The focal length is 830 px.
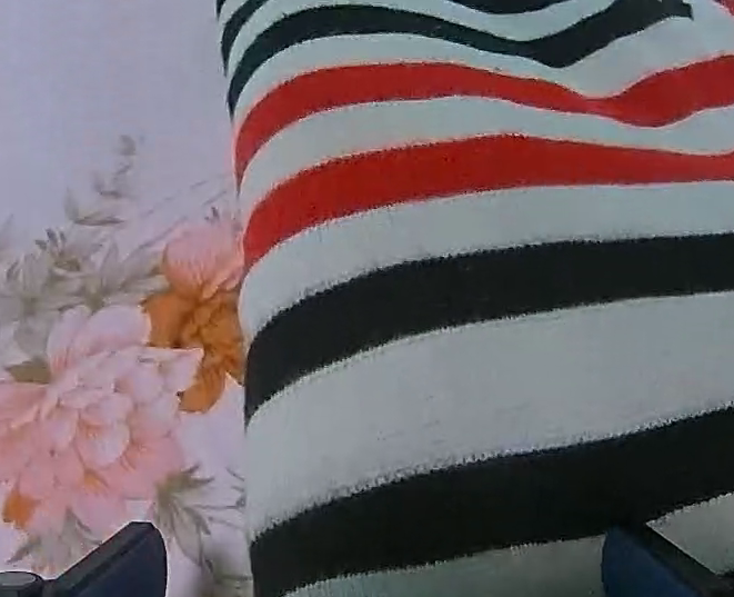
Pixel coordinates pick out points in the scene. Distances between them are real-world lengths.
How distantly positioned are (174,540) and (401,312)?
7.4cm

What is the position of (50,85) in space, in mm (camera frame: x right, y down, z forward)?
(-128, -87, 312)

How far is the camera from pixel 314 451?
15.6cm

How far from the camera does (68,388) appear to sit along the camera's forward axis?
210 millimetres

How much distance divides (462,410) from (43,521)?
105 mm

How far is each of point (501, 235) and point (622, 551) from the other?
79mm

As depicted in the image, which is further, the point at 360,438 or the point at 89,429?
the point at 89,429

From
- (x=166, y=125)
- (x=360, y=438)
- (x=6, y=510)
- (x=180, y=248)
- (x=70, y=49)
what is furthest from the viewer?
(x=70, y=49)

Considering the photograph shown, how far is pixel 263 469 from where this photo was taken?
0.530ft

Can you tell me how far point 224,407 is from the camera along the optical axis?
0.20 metres

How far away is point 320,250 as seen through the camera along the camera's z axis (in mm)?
182

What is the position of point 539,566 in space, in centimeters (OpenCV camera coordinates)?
(2.9, 4.6, 13.4)

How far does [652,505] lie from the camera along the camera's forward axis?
0.14 meters

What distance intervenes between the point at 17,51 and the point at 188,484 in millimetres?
239

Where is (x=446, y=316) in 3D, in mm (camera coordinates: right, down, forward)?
(16, 4, 167)

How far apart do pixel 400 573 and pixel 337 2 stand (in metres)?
0.18

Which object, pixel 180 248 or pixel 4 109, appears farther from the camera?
pixel 4 109

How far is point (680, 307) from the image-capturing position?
0.562 feet

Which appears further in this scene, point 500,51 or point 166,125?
point 166,125

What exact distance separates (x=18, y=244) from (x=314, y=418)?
141 mm

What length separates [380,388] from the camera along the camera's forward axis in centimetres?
15.9

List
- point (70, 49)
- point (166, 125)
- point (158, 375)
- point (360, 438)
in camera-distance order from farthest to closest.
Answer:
point (70, 49), point (166, 125), point (158, 375), point (360, 438)

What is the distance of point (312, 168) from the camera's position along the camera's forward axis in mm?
199
